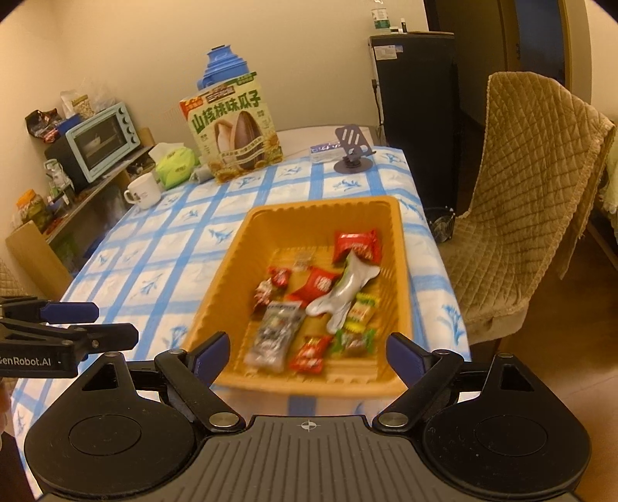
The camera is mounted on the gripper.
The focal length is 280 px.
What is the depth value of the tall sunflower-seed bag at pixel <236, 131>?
0.633 meters

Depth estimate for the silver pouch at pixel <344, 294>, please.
0.326 meters

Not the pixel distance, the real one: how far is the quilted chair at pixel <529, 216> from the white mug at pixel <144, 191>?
1.033 meters

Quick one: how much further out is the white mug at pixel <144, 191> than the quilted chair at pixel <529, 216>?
0.128 meters

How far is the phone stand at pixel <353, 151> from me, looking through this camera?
0.566 meters

